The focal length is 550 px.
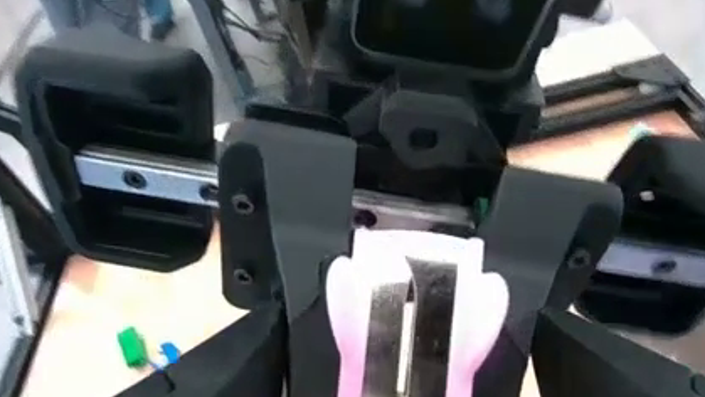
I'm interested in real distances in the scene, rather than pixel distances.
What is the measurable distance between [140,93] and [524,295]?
0.093 meters

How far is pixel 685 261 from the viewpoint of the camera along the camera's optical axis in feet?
0.459

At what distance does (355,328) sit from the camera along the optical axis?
0.294 feet

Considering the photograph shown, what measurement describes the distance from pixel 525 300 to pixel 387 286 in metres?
0.032

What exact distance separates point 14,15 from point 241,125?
13.955 feet

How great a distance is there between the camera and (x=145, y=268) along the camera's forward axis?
0.156m

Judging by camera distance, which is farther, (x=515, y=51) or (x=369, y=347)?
(x=515, y=51)

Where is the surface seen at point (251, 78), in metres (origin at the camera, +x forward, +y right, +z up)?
(2.156, -0.389, 0.462)

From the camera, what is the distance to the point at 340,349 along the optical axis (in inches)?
3.55

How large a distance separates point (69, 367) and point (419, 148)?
521 mm

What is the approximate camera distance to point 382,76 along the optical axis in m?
0.141

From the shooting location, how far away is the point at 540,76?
2.231ft

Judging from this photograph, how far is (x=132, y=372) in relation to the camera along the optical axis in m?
0.506

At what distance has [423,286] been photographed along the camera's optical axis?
0.296 ft

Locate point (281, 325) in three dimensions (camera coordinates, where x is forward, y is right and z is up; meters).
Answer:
(0.098, -0.013, -0.023)

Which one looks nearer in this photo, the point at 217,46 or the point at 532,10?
the point at 532,10

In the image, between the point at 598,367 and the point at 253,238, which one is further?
the point at 253,238
